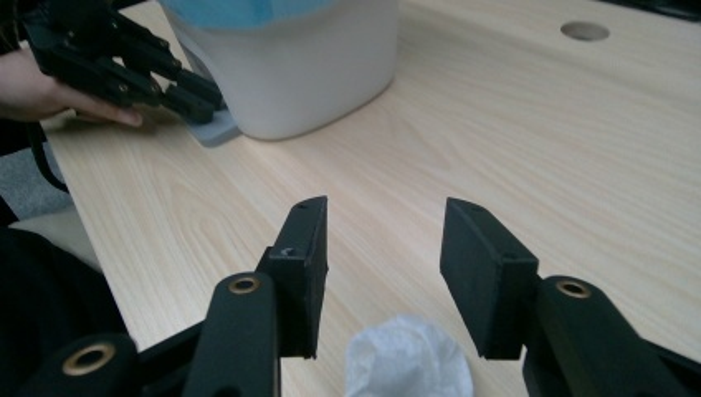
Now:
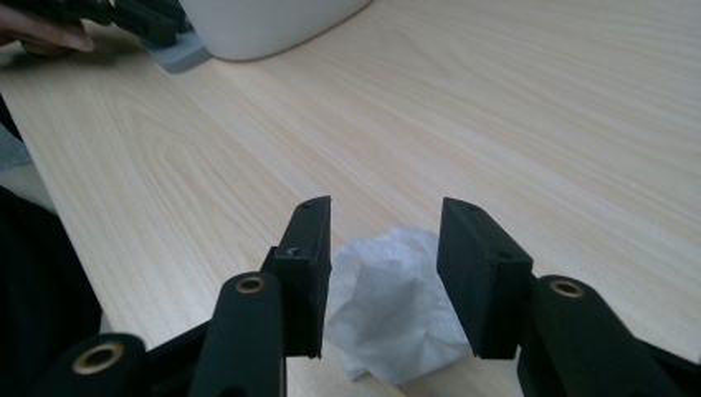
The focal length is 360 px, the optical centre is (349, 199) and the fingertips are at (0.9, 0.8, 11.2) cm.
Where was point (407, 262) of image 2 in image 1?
[410, 351]
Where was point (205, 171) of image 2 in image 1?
[236, 244]
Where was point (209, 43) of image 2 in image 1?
[240, 122]
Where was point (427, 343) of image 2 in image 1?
out of view
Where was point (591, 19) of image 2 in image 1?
[569, 123]
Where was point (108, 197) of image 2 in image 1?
[149, 263]
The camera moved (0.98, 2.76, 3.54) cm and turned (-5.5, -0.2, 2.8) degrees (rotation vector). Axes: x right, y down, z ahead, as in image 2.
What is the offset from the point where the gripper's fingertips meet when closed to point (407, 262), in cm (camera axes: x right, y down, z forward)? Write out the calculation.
Same point in image 1: (410, 351)
Lens distortion: small
With the camera's turn undone = (410, 351) rotated by (5.5, 0.2, -2.8) degrees = (415, 309)
Shift in y = 309 - 262 = 47 px
Pixels from centre = 309 - 199 = 110 px
Depth = (focal length · move down - pixels from centre · move ahead) / shift = (360 · 2.76 - 110 · 3.54) / 47 = (993.6 - 389.4) / 47 = 604.2 / 47 = 12.9 cm
Right of the camera = (x - centre x) · depth / focal length = (407 - 349) · 12.9 / 360 = 2.1 cm
Down from the camera = (y - centre y) · depth / focal length = (262 - 199) · 12.9 / 360 = 2.3 cm
From the fingertips = (right, down, depth) - fingertips = (2.1, 2.3, 12.9) - (0.9, 0.8, 11.2) = (1.2, 1.5, 1.7) cm
Between the fingers? no
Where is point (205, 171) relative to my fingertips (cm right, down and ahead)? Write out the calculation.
Same point in image 1: (236, 244)
Lens distortion: small
With the camera's turn undone = (236, 244) rotated by (5.5, 0.2, -2.8) degrees = (240, 215)
Shift in y = 215 - 171 = 44 px
Pixels from centre = 215 - 199 = 16 px
Depth = (focal length · move down - pixels from centre · move ahead) / shift = (360 · 2.76 - 16 · 3.54) / 44 = (993.6 - 56.64) / 44 = 936.96 / 44 = 21.3 cm
Right of the camera = (x - centre x) · depth / focal length = (205 - 349) · 21.3 / 360 = -8.5 cm
Down from the camera = (y - centre y) · depth / focal length = (171 - 199) · 21.3 / 360 = -1.7 cm
From the fingertips = (right, down, depth) - fingertips = (-8.5, -1.7, 21.3) - (0.9, 0.8, 11.2) = (-9.4, -2.5, 10.1) cm
Between the fingers? no
